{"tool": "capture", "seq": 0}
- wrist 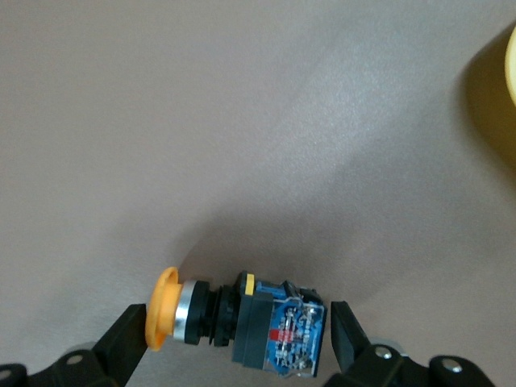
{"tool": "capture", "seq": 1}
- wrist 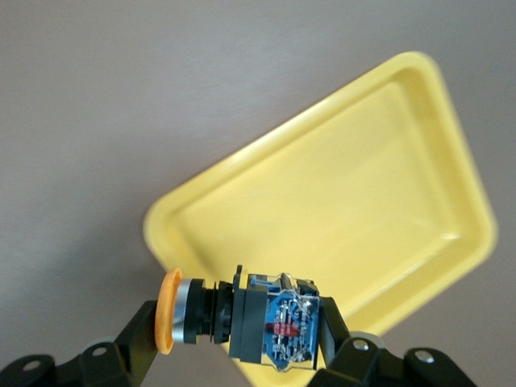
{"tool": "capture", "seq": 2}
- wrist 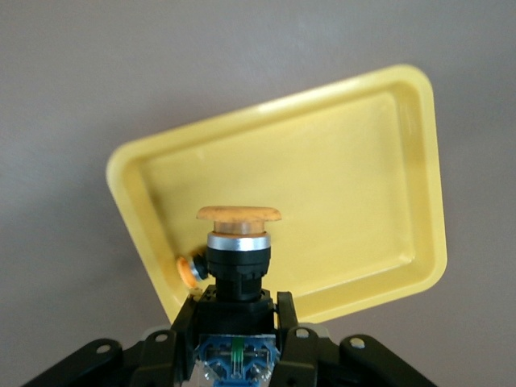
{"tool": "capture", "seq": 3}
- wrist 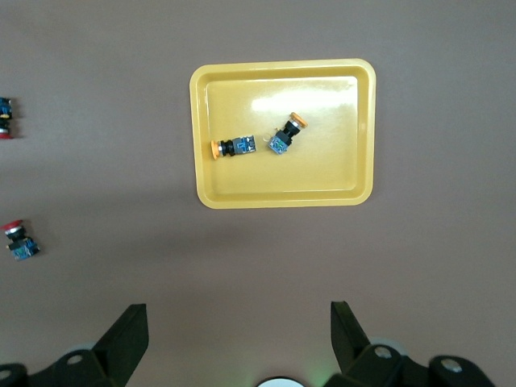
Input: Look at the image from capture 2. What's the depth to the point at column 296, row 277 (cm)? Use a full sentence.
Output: The point at column 296, row 277 has a depth from the camera of 39 cm.
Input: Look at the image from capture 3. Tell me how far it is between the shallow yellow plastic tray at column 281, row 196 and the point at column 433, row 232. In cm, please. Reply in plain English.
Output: Straight-line distance, the shallow yellow plastic tray at column 281, row 196 to the point at column 433, row 232: 31 cm.
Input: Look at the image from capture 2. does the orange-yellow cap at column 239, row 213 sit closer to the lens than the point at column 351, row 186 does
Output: Yes
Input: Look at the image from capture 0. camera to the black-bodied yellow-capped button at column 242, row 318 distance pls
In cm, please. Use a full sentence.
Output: Measured from the camera, the black-bodied yellow-capped button at column 242, row 318 is 14 cm away.
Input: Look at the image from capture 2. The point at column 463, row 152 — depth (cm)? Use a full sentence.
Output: The distance between the camera and the point at column 463, row 152 comes out to 36 cm.
